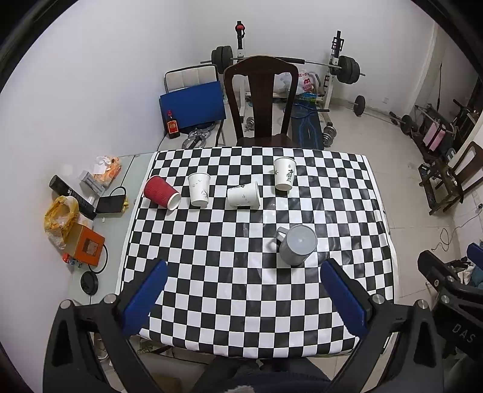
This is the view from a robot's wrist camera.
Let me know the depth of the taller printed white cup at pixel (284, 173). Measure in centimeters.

About 50.9 centimeters.

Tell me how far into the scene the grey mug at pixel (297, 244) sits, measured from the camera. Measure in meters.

About 0.373 meters.

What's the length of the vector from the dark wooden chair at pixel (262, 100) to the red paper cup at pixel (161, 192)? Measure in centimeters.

About 75.4 centimeters.

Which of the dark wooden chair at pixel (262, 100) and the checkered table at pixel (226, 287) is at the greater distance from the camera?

The dark wooden chair.

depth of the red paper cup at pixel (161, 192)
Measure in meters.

About 0.491 meters.

